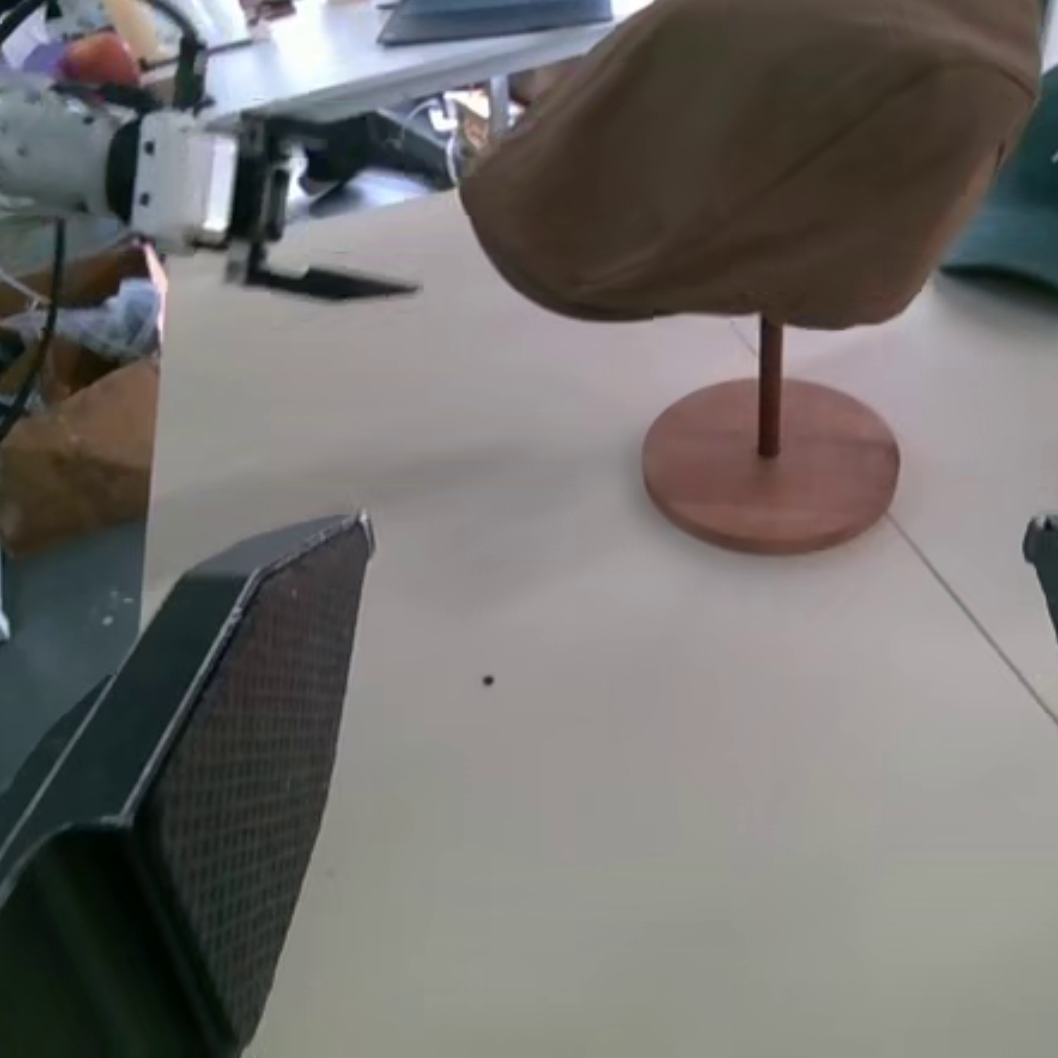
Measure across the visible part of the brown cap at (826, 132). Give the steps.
Actual size ≈ 19.5 cm
Edge pixels: (522, 123), (1013, 139)
Size in the image = √((1013 - 522)² + (139 - 123)²) = 491 px
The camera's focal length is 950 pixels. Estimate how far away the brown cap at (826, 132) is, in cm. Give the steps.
Distance = focal length · actual size / size in the image = 950 · 19.5 / 491 = 37.7 cm
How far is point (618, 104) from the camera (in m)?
0.375
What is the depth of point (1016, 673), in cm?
40.2
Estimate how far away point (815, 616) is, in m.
0.438
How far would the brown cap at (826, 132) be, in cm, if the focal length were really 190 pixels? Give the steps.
Distance = focal length · actual size / size in the image = 190 · 19.5 / 491 = 7.5 cm
